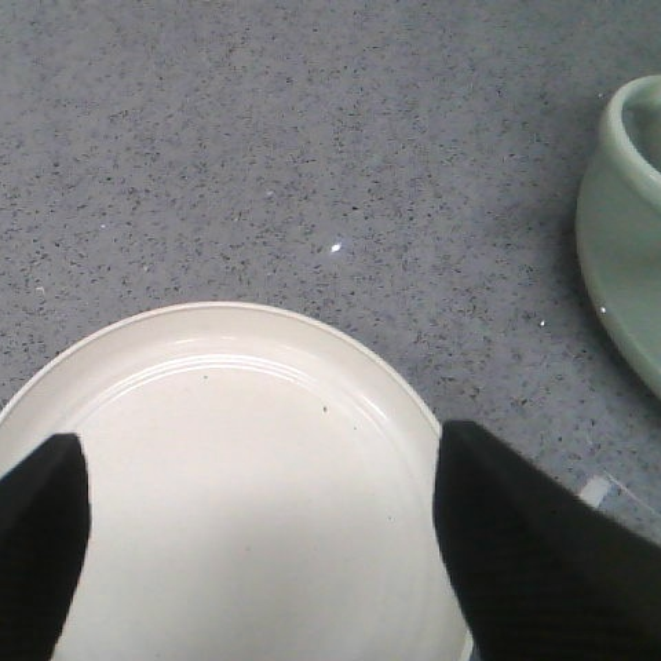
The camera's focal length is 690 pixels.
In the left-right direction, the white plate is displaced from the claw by 3 millimeters right.
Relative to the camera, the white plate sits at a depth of 293 millimeters.
